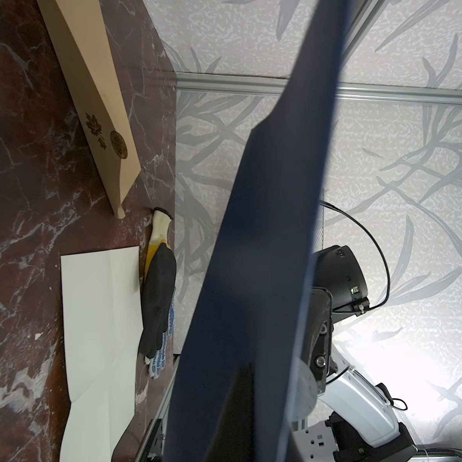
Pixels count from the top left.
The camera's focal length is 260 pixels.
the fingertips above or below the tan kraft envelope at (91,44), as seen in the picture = Below
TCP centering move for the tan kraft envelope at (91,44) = Left: 6.9 inches, up: 5.1 inches
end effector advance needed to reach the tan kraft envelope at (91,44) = 10.6 inches
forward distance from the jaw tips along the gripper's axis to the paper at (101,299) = 6.9 inches
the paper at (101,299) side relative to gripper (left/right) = Left
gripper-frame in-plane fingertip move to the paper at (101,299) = Left: 7.1 inches, down: 4.7 inches
